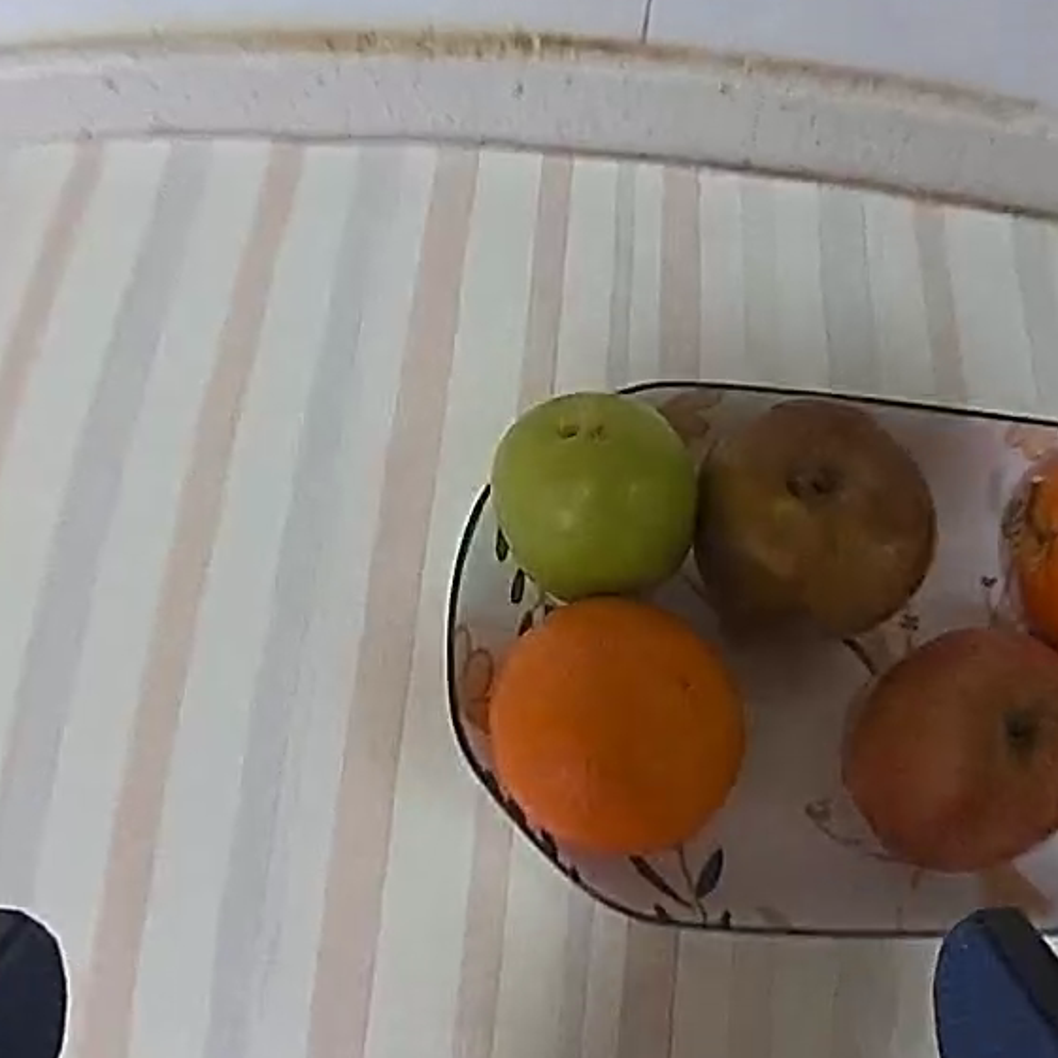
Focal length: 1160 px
**Question:** Copying the photo's arrangement of the red apple @ (968, 749) and the green apple @ (595, 495) onto a shelf, which side would the green apple @ (595, 495) occupy, left or right? Format: JSON
**Answer:** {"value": "left"}

**Question:** If a person looks straight into the lens, is the brownish apple @ (817, 517) on their left side relative to the green apple @ (595, 495)? Format: JSON
**Answer:** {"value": "yes"}

